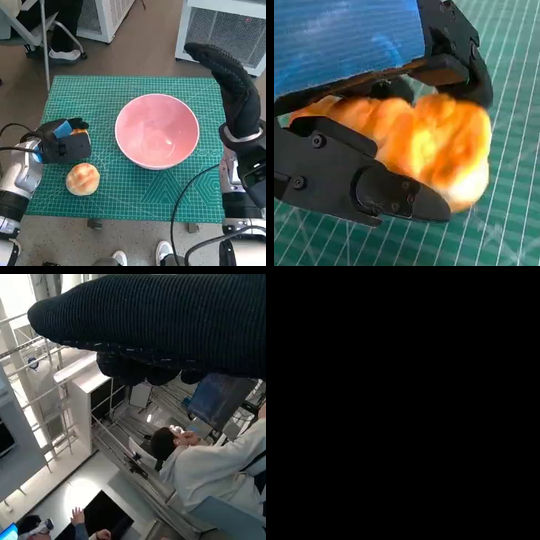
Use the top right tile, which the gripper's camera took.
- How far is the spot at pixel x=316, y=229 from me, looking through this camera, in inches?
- Approximately 6 in.
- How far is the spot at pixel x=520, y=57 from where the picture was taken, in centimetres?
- I'd estimate 23 cm.
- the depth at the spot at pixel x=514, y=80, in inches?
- 8 in from the camera.
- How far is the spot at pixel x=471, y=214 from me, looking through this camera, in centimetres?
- The spot at pixel x=471, y=214 sits about 15 cm away.
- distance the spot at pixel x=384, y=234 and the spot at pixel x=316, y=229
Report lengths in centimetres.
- roughly 4 cm
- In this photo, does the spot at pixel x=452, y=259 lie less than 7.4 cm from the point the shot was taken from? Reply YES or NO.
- NO.
